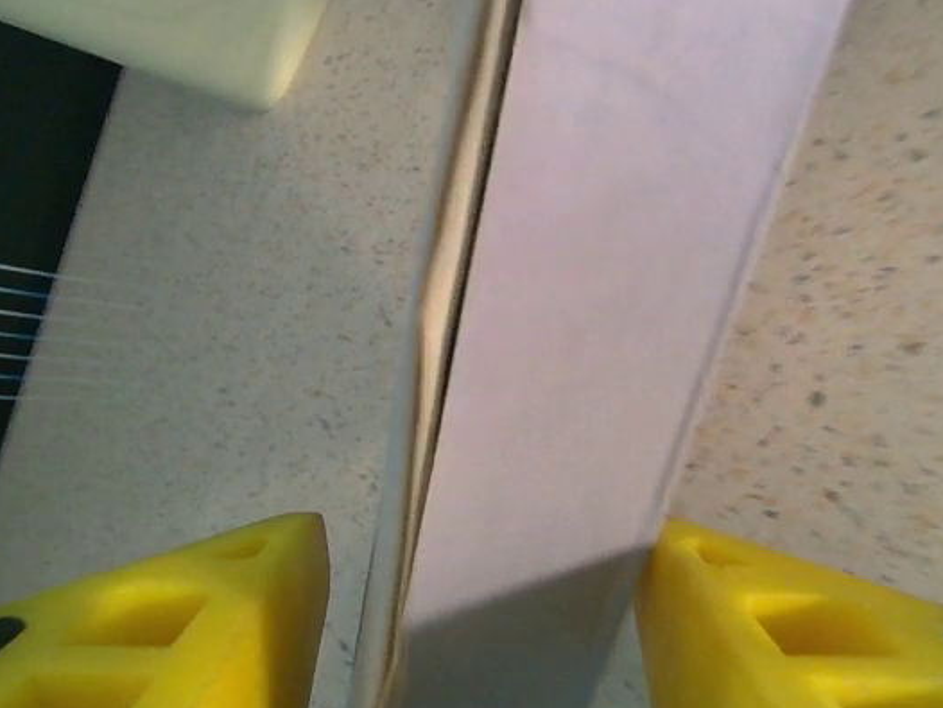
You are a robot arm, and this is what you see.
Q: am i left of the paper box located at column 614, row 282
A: yes
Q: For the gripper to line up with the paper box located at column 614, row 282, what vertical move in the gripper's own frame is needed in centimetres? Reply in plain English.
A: Offset is 4.2 cm up.
